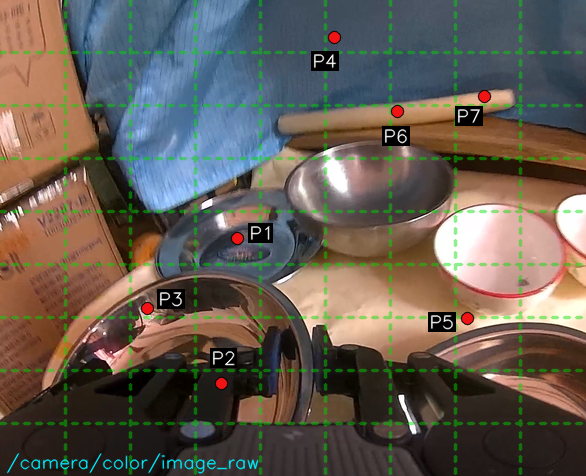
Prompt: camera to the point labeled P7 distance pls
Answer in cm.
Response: 23.3

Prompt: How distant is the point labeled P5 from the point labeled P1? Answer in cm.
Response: 21.3

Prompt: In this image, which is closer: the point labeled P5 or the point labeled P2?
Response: point labeled P2

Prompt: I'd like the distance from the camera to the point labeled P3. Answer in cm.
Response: 17.8

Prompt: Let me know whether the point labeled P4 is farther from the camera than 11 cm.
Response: yep

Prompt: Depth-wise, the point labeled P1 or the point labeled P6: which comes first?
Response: point labeled P6

